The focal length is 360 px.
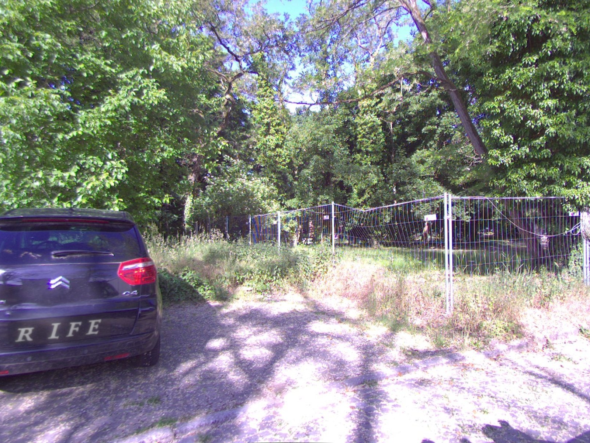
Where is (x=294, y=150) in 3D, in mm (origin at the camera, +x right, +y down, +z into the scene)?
(-95, -5084, 27073)

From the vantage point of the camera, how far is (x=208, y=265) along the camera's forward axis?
8.05m

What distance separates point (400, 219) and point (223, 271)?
28831 mm

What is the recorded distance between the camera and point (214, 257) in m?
8.52

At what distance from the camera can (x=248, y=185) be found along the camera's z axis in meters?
21.0

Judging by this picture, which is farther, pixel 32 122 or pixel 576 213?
pixel 32 122

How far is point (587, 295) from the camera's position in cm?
646

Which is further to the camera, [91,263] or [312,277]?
[312,277]

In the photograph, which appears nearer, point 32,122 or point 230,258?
point 230,258

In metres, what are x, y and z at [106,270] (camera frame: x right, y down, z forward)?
(-1.72, 0.42, 3.28)

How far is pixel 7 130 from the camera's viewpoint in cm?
831

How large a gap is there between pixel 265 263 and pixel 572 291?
578cm

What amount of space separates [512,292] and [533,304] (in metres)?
0.59

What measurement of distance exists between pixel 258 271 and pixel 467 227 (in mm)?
28418

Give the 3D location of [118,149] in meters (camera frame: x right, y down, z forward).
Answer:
(-6.19, -2.41, 12.66)

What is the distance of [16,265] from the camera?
9.66 feet

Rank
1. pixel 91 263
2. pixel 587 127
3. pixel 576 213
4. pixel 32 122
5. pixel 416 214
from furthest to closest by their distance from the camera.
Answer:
pixel 416 214 > pixel 32 122 > pixel 576 213 > pixel 587 127 > pixel 91 263

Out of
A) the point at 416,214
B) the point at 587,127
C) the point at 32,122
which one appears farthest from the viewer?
the point at 416,214

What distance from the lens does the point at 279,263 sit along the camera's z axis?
27.3ft

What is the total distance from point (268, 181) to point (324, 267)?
17425mm

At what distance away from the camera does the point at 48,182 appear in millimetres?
8911

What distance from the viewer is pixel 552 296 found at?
20.1 ft

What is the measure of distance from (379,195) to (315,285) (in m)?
21.1
